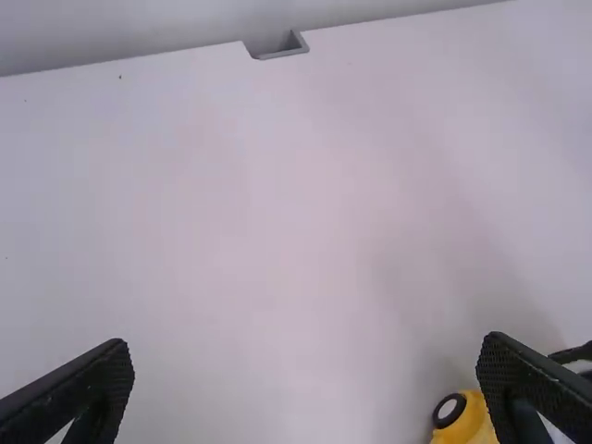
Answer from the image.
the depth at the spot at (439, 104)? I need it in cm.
39.2 centimeters
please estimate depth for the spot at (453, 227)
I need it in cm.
32.4 centimeters
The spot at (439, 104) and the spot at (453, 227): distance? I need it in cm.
15.1 centimeters
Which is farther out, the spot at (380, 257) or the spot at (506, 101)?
the spot at (506, 101)
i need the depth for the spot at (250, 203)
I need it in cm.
28.9 centimeters
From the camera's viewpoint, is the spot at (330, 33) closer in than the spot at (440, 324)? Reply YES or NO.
NO
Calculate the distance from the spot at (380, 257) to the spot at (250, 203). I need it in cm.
11.4 centimeters
